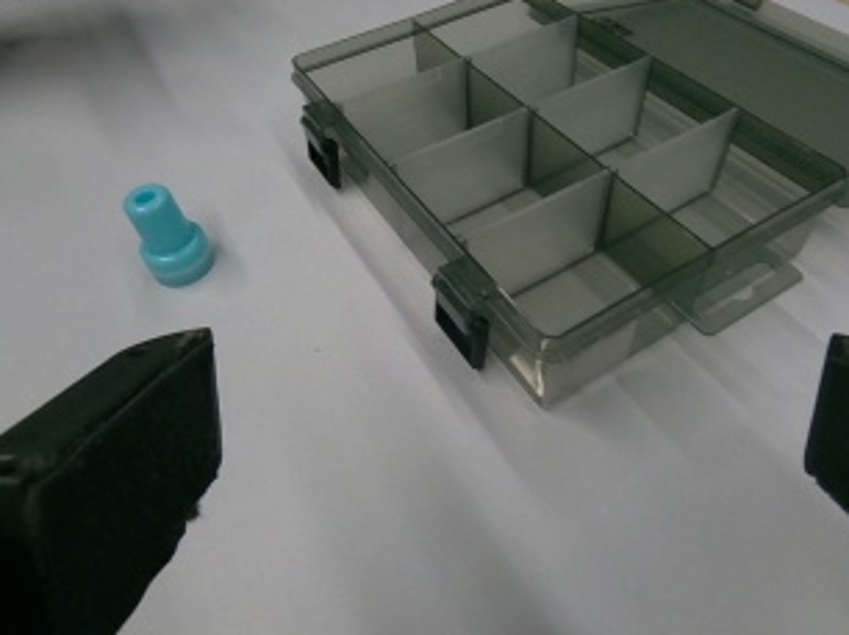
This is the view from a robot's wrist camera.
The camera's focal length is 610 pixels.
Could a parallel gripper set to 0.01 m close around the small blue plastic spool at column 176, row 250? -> no
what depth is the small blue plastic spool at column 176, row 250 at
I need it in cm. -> 23.8 cm
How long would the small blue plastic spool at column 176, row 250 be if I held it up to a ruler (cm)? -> 4.0 cm
